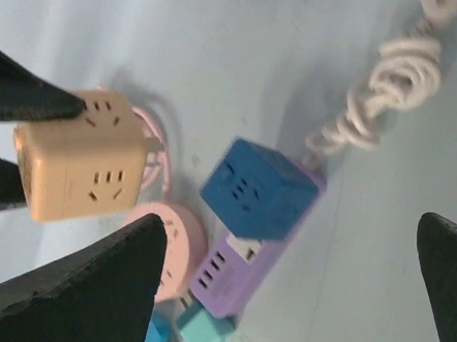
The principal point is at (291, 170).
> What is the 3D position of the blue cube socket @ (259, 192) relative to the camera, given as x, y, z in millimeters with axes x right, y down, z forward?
(-24, 17, 331)
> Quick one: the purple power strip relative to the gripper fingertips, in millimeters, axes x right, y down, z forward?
(-45, 63, 253)
